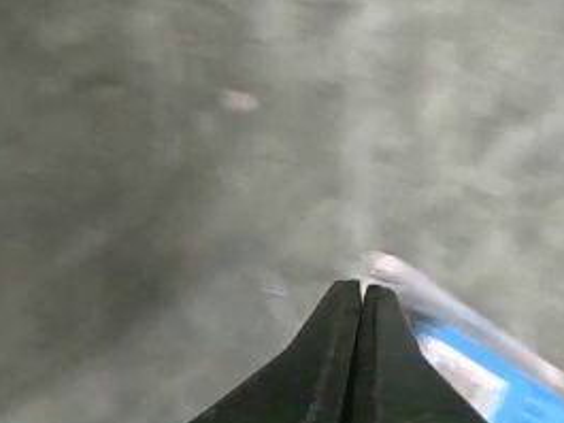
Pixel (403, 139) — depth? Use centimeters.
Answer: Roughly 23.1 cm.
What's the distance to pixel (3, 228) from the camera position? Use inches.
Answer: Roughly 7.1 in.
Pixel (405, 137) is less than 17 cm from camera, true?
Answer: No.
